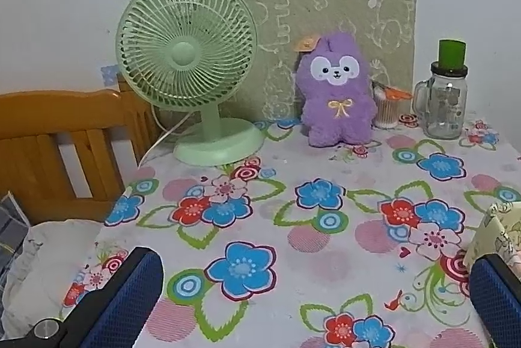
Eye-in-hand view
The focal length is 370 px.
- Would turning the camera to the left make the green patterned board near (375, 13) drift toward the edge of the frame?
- yes
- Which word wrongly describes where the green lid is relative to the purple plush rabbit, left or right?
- left
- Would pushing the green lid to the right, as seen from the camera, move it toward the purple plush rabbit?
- no
